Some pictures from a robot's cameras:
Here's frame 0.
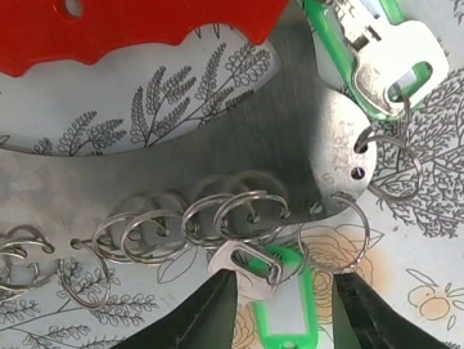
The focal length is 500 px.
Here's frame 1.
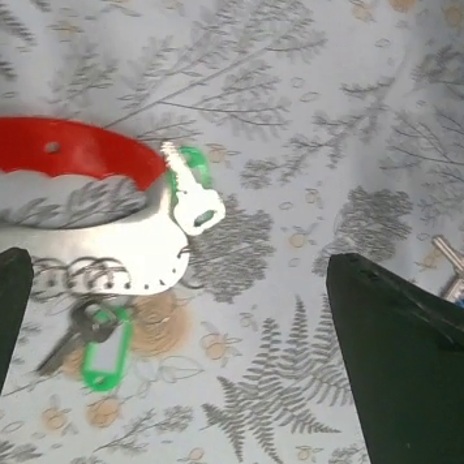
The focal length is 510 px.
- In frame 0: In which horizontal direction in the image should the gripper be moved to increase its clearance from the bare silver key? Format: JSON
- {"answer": "left"}
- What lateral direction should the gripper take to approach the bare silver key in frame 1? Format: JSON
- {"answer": "left"}
